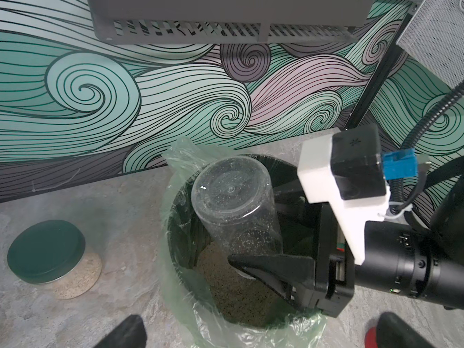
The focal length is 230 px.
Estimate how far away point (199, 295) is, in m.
0.205
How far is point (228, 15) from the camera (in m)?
0.285
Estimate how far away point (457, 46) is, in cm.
49.9
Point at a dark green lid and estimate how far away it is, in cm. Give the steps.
Location: (45, 252)
Edge pixels: (28, 227), (63, 274)
Size in pixels = √((63 − 28)² + (274 − 227)²) = 59 px
Physical size ≈ 8.6 cm
Depth = focal length × physical size ÷ size in pixels = 230 × 8.6 ÷ 59 = 33.5 cm
